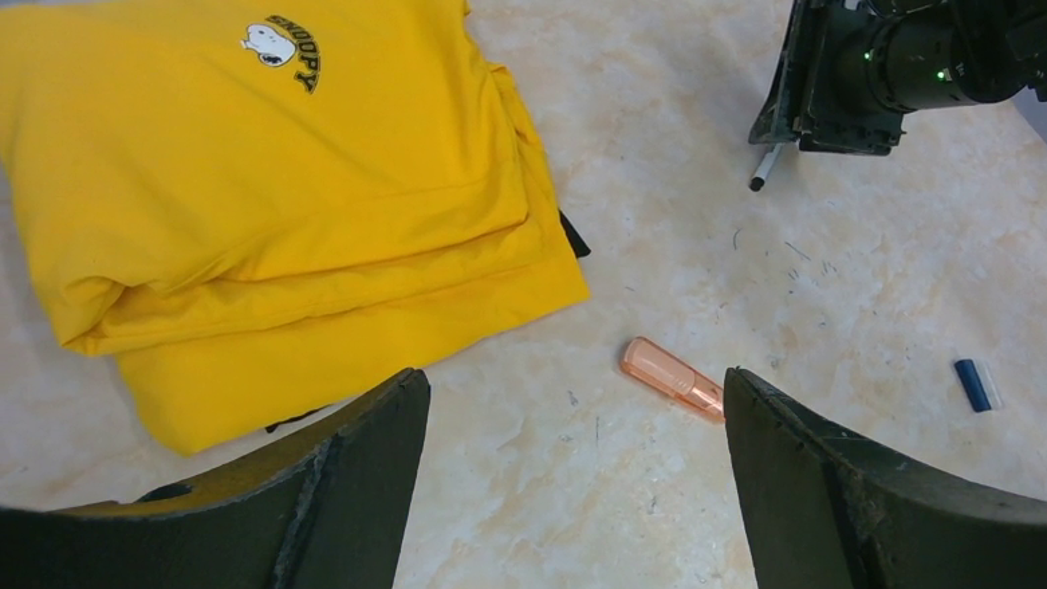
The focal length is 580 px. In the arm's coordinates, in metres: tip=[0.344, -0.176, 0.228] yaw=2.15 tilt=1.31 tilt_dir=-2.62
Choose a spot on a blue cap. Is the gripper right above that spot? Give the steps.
Blue cap: at (977, 387)
Spot straight below the gripper: (497, 492)
Offset right in the picture ≈ 0.371 m
Offset up in the picture ≈ 0.090 m
Picture right, in the arm's axes = (cos(yaw), sin(yaw)) = (cos(2.15), sin(2.15)) = (-0.547, 0.837)
Picture up, in the arm's axes = (-sin(yaw), cos(yaw)) = (-0.837, -0.547)
Move = offset right × picture right + offset up × picture up = 0.371 × (-0.547, 0.837) + 0.090 × (-0.837, -0.547) = (-0.278, 0.261) m
Goal = tip + move = (0.344, -0.176) + (-0.278, 0.261) = (0.066, 0.085) m
Length of the move = √((-0.278)² + 0.261²) = 0.381 m
Lined up (within 0.02 m)? 0.381 ≥ 0.02, so no
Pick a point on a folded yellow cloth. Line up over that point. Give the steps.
Folded yellow cloth: at (266, 188)
Spot straight below the gripper: (497, 492)
Offset right in the picture ≈ -0.141 m
Offset up in the picture ≈ 0.145 m
Picture right, in the arm's axes = (cos(yaw), sin(yaw)) = (cos(2.15), sin(2.15)) = (-0.547, 0.837)
Picture up, in the arm's axes = (-sin(yaw), cos(yaw)) = (-0.837, -0.547)
Move = offset right × picture right + offset up × picture up = -0.141 × (-0.547, 0.837) + 0.145 × (-0.837, -0.547) = (-0.044, -0.197) m
Goal = tip + move = (0.344, -0.176) + (-0.044, -0.197) = (0.300, -0.373) m
Length of the move = √((-0.044)² + (-0.197)²) = 0.202 m
Lined up to begin with (within 0.02 m)? 0.202 ≥ 0.02, so no
